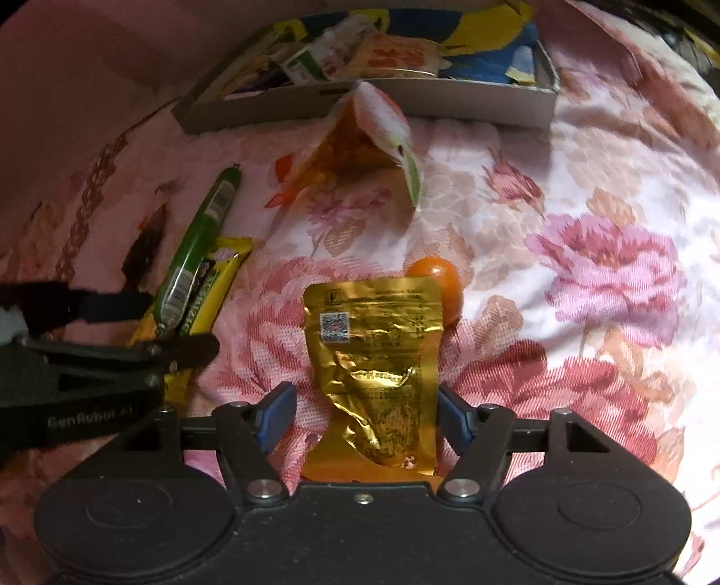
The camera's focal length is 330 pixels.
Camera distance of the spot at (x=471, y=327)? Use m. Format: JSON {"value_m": 0.160}
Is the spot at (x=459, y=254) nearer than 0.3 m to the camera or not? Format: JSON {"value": true}
